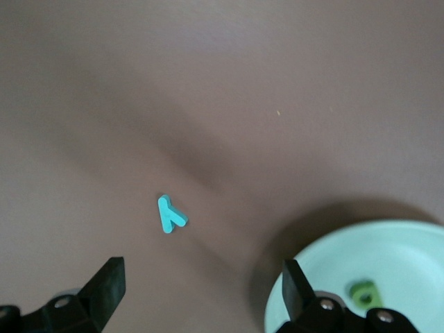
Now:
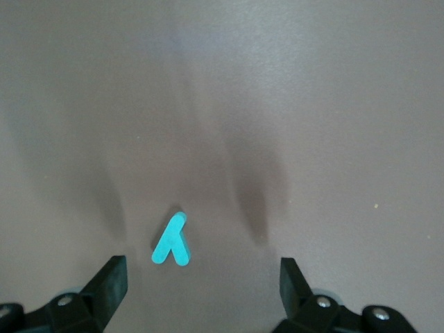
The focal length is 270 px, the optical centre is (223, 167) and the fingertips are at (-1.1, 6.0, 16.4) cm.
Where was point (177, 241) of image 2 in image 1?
[171, 213]
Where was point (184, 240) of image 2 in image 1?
[176, 211]
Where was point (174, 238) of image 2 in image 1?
[168, 212]
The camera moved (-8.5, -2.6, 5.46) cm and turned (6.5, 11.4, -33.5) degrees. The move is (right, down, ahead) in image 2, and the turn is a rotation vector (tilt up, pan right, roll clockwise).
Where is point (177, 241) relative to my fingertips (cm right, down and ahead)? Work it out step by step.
In image 1: (171, 213)
Lens distortion: small
Corrected for the turn = (171, 213) rotated by (-6.5, -11.4, 33.5) degrees = (86, 192)
Parallax in x = 86 − 177 = -91 px
Pixels from centre = 86 − 223 = -137 px
Depth = (focal length × move right − pixels from centre × move ahead) ÷ parallax = (270 × (-8.5) − (-137) × 5.46) ÷ (-91) = (-2295 − (-748.02)) ÷ (-91) = -1546.98 ÷ (-91) = 17.0 cm
Right of the camera = (x − centre x) × depth ÷ focal length = (177 − 223) × 17.0 ÷ 270 = -2.9 cm
Down from the camera = (y − centre y) × depth ÷ focal length = (241 − 167) × 17.0 ÷ 270 = 4.7 cm
From the fingertips = (right, down, depth) − fingertips = (-2.9, 4.7, 17.0) − (-1.1, 6.0, 16.4) = (-1.8, -1.3, 0.6) cm
Would the fingertips close on that exact spot? maybe
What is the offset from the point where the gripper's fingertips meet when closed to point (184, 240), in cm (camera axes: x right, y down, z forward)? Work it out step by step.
In image 1: (176, 211)
Lens distortion: small
Corrected for the turn = (176, 211) rotated by (-6.5, -11.4, 33.5) degrees = (92, 193)
Parallax in x = 92 − 184 = -92 px
Pixels from centre = 92 − 223 = -131 px
Depth = (focal length × move right − pixels from centre × move ahead) ÷ parallax = (270 × (-8.5) − (-131) × 5.46) ÷ (-92) = (-2295 − (-715.26)) ÷ (-92) = -1579.74 ÷ (-92) = 17.2 cm
Right of the camera = (x − centre x) × depth ÷ focal length = (184 − 223) × 17.2 ÷ 270 = -2.5 cm
Down from the camera = (y − centre y) × depth ÷ focal length = (240 − 167) × 17.2 ÷ 270 = 4.7 cm
From the fingertips = (right, down, depth) − fingertips = (-2.5, 4.7, 17.2) − (-1.1, 6.0, 16.4) = (-1.4, -1.3, 0.8) cm
Would the fingertips close on that exact spot? maybe
